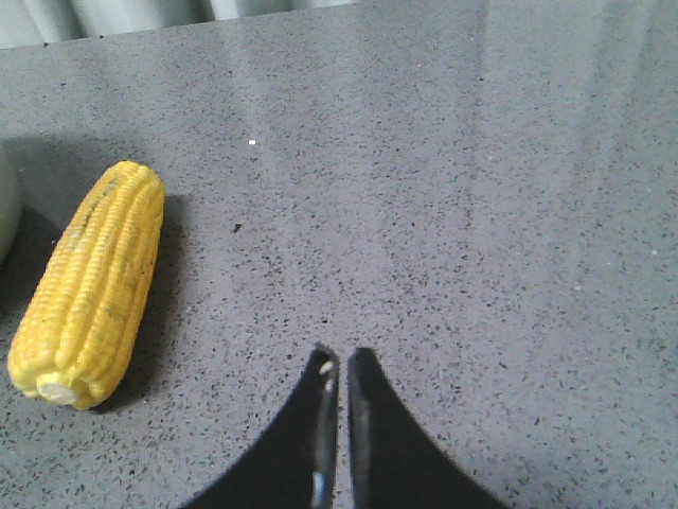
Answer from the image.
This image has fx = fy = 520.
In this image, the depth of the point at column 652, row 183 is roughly 32 centimetres.
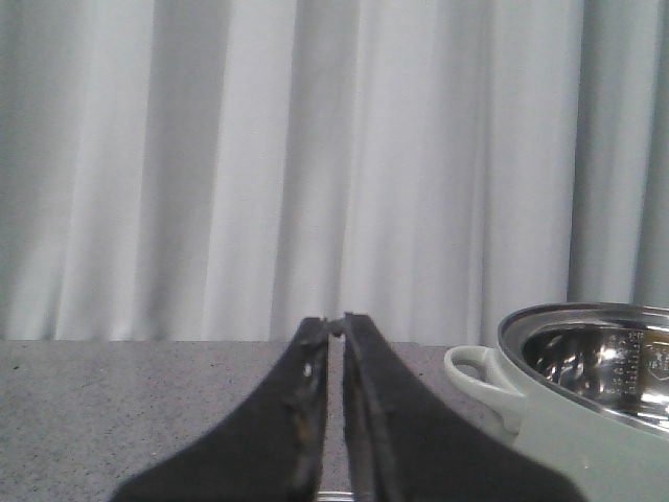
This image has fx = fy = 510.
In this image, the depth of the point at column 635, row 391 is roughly 44 centimetres.
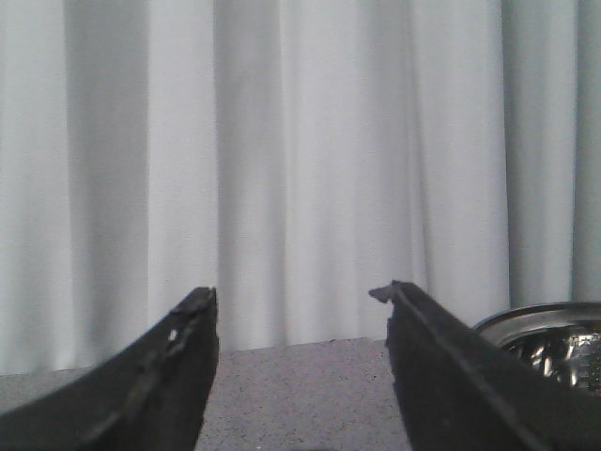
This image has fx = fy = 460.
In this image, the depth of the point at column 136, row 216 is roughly 60 centimetres.
